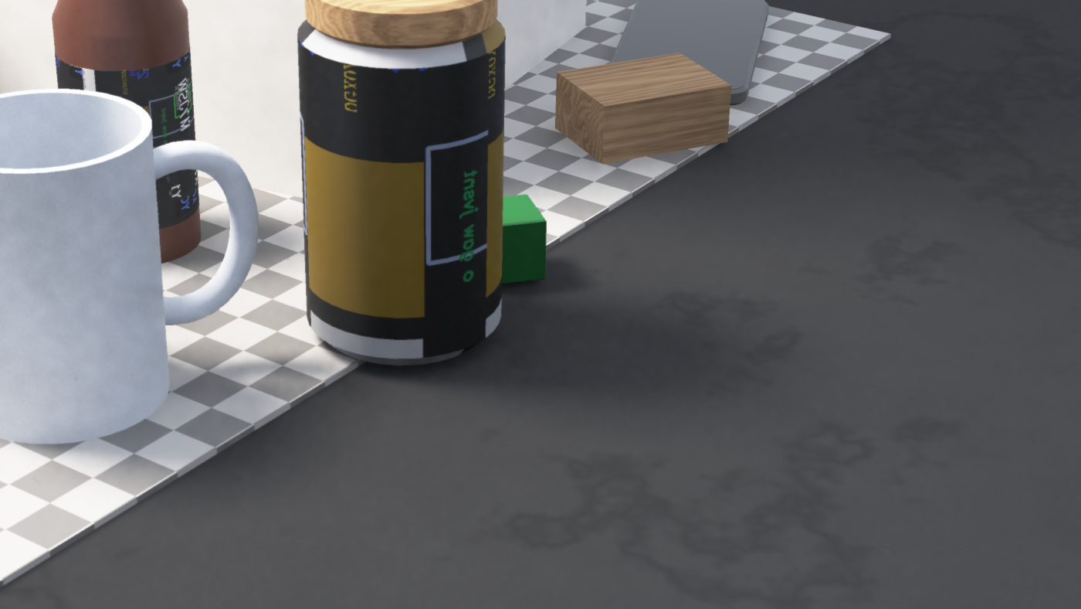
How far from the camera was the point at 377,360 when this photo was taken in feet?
2.39

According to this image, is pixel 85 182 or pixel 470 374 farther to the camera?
pixel 470 374

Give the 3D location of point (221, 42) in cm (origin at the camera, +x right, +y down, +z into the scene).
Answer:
(-13.4, -10.9, 84.5)

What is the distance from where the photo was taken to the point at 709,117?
0.92 meters

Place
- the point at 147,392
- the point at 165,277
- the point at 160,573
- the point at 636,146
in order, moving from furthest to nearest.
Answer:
the point at 636,146
the point at 165,277
the point at 147,392
the point at 160,573

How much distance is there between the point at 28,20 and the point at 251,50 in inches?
4.45

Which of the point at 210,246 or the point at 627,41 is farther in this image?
the point at 627,41

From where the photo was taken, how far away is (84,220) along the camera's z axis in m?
0.65

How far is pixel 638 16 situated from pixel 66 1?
0.38 metres

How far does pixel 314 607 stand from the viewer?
602 mm

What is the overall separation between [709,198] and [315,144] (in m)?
0.23

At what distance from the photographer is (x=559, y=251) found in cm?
82.5

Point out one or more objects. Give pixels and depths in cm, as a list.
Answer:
- mug [95, 263]: 65.4 cm

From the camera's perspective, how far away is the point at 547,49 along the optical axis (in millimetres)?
1021

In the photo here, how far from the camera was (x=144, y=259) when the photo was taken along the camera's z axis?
672 mm

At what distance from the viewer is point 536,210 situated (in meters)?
0.79

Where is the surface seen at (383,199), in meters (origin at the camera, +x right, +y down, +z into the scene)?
(-0.054, -0.036, 0.695)

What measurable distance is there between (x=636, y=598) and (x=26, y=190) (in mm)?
229
